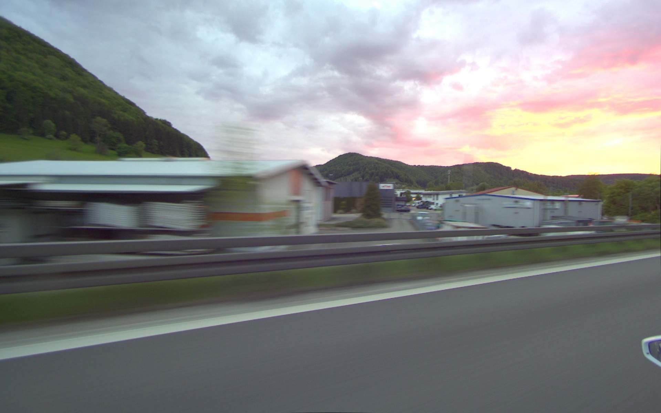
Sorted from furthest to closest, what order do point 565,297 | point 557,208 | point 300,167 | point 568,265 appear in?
point 557,208 > point 300,167 > point 568,265 > point 565,297

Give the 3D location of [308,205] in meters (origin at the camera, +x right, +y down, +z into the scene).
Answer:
(-2.97, -0.35, 40.55)

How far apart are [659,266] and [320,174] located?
35.3 metres

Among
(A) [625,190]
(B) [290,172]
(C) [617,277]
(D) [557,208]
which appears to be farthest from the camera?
(A) [625,190]

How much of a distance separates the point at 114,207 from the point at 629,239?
2717 centimetres

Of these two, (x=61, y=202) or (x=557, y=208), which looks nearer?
(x=61, y=202)

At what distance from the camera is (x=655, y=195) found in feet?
244

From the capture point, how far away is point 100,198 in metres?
23.1

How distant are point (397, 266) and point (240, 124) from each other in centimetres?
533

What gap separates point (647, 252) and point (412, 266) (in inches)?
415

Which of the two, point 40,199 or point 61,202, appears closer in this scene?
point 61,202

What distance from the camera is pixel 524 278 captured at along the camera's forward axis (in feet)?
24.4

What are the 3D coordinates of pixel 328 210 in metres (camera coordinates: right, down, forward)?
(-0.92, 0.27, 64.85)

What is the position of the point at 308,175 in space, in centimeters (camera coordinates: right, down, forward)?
(-289, -389, 4078)

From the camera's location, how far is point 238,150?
8.97 meters

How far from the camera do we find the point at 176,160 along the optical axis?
37.2 metres

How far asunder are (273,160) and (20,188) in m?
20.1

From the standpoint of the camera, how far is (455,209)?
184ft

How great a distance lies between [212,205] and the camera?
26.8 m

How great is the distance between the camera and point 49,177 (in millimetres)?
25705

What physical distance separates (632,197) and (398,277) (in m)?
95.9

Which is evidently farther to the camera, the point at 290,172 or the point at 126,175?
the point at 290,172

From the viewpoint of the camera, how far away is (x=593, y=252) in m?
11.4
